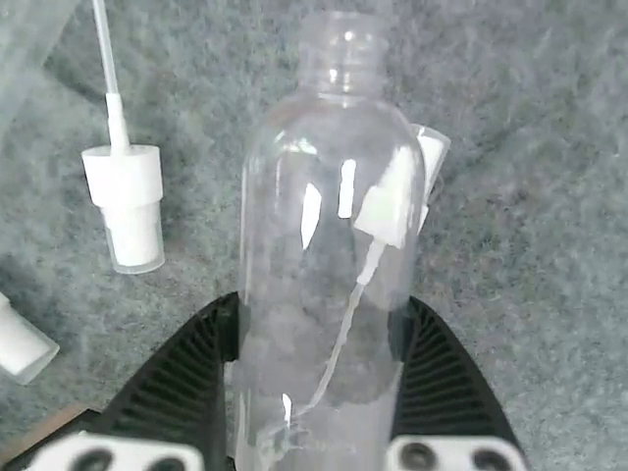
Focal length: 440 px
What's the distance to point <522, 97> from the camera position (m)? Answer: Roughly 0.180 meters.
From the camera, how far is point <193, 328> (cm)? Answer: About 11.2 centimeters from the camera.
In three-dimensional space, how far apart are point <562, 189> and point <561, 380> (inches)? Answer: Straight line: 3.6 inches.
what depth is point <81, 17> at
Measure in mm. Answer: Approximately 156 millimeters.
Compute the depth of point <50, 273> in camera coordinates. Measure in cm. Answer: It's 17.4 centimeters away.
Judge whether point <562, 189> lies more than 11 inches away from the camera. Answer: no
